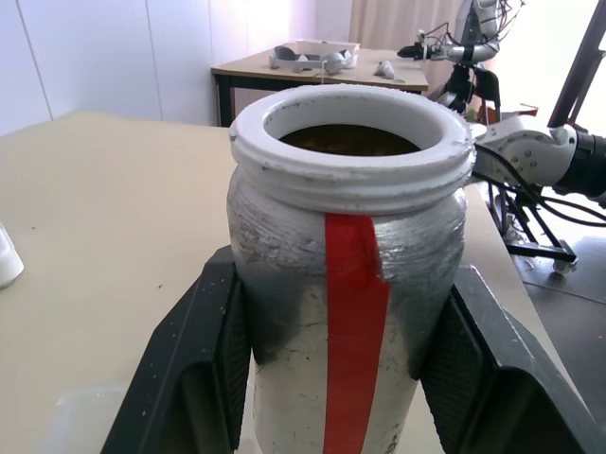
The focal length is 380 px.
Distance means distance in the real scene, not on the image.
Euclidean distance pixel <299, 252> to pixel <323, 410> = 3.8 centimeters
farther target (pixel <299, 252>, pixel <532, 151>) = Pixel <532, 151>
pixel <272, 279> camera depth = 6.3 centimeters
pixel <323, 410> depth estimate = 7.6 centimeters
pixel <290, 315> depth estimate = 6.5 centimeters
